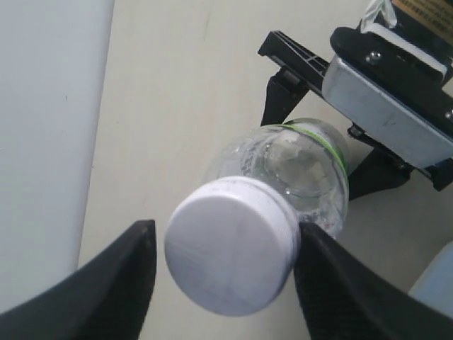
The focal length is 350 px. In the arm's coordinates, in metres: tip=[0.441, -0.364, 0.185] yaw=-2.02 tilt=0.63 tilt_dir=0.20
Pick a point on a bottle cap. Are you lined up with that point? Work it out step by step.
Bottle cap: pixel (233, 263)
Where the gripper would land, going straight down: (229, 247)
Error right in the image ≈ 0.008 m
Error up in the image ≈ -0.002 m
Image right, in the arm's axes = (cos(yaw), sin(yaw)) = (cos(-2.02), sin(-2.02)) = (-0.434, -0.901)
Image up, in the arm's axes = (-sin(yaw), cos(yaw)) = (0.901, -0.434)
Move = error right × image right + error up × image up = 0.008 × (-0.434, -0.901) + (-0.002) × (0.901, -0.434) = (-0.005, -0.006) m
New position = tip + move = (0.441, -0.364) + (-0.005, -0.006) = (0.436, -0.370) m
Length of the move = √((-0.005)² + (-0.006)²) = 0.008 m
Lined up (within 0.02 m)? 0.008 < 0.02, so yes
